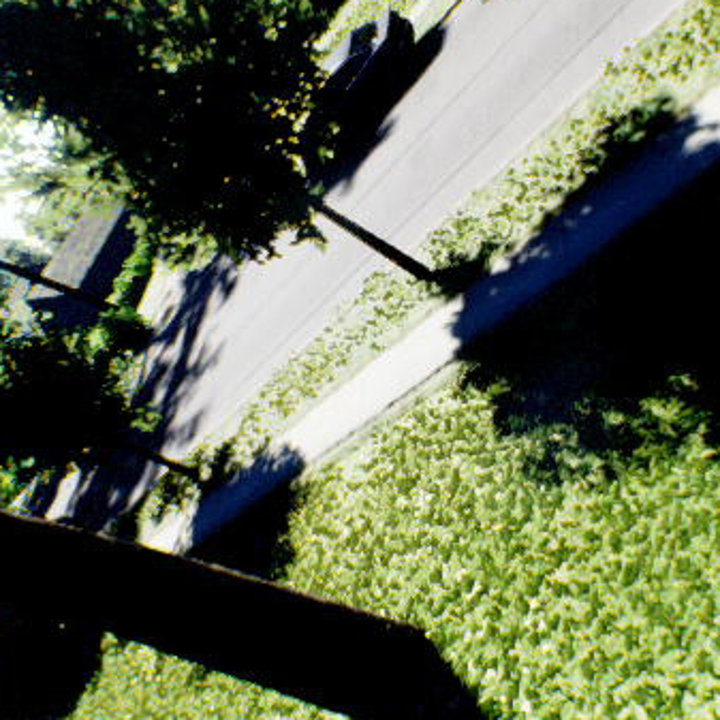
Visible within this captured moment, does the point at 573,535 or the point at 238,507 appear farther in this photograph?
the point at 238,507

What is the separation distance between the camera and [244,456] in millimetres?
13314

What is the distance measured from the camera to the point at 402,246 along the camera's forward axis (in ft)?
39.8

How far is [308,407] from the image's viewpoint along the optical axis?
1199 centimetres

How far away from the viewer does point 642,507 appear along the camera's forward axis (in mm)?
4845

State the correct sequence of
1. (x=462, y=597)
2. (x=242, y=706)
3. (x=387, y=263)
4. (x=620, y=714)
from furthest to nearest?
1. (x=387, y=263)
2. (x=242, y=706)
3. (x=462, y=597)
4. (x=620, y=714)

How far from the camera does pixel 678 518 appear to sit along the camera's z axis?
453 cm

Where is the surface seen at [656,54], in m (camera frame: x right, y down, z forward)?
(3.63, -3.74, 7.77)

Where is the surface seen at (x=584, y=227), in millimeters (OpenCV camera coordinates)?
(2573, -1528, 7478)

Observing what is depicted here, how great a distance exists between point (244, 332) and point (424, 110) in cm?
761

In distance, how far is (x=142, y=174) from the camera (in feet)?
28.6

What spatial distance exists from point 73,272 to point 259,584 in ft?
152

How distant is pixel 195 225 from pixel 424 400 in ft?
12.3

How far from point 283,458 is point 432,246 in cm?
438

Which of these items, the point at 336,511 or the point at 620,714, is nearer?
the point at 620,714

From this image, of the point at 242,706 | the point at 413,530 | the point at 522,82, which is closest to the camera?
the point at 413,530

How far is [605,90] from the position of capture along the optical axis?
8.41 metres

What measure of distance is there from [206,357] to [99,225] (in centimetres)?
3441

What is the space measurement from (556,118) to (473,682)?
23.8 ft

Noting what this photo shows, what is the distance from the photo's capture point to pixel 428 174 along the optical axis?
12.7 metres

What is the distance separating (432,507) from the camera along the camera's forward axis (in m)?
7.28

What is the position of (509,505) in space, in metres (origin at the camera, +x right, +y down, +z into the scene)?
(1.38, 1.29, 6.19)

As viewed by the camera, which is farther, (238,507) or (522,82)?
(238,507)
